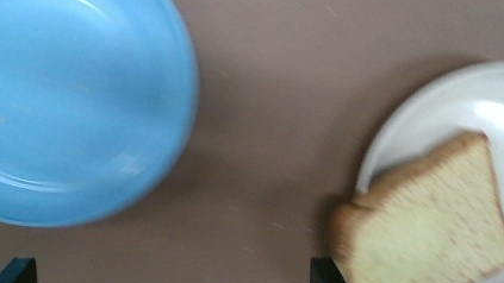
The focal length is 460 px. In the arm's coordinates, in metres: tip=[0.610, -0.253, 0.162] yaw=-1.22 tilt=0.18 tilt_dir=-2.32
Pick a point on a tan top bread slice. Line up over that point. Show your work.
Tan top bread slice: at (412, 241)
Going straight down, the gripper lands at: (169, 128)
Gap right in the picture ≈ 0.173 m
Gap up in the picture ≈ -0.092 m
Picture right, in the arm's axes = (cos(yaw), sin(yaw)) = (cos(-1.22), sin(-1.22)) = (0.344, -0.939)
Picture up, in the arm's axes = (-sin(yaw), cos(yaw)) = (0.939, 0.344)
Move = gap right × picture right + gap up × picture up = 0.173 × (0.344, -0.939) + (-0.092) × (0.939, 0.344) = (-0.027, -0.194) m
Target = tip + move = (0.610, -0.253) + (-0.027, -0.194) = (0.583, -0.447) m
Distance to move = √((-0.027)² + (-0.194)²) = 0.196 m
Lined up before moving (within 0.02 m)? 0.196 ≥ 0.02, so no
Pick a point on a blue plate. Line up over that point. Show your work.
Blue plate: at (29, 70)
Going straight down, the gripper lands at: (169, 128)
Gap right in the picture ≈ -0.092 m
Gap up in the picture ≈ 0.041 m
Picture right, in the arm's axes = (cos(yaw), sin(yaw)) = (cos(-1.22), sin(-1.22)) = (0.344, -0.939)
Picture up, in the arm's axes = (-sin(yaw), cos(yaw)) = (0.939, 0.344)
Move = gap right × picture right + gap up × picture up = -0.092 × (0.344, -0.939) + 0.041 × (0.939, 0.344) = (0.007, 0.100) m
Target = tip + move = (0.610, -0.253) + (0.007, 0.100) = (0.617, -0.153) m
Distance to move = √(0.007² + 0.100²) = 0.100 m
Lined up before moving (within 0.02 m)? 0.100 ≥ 0.02, so no
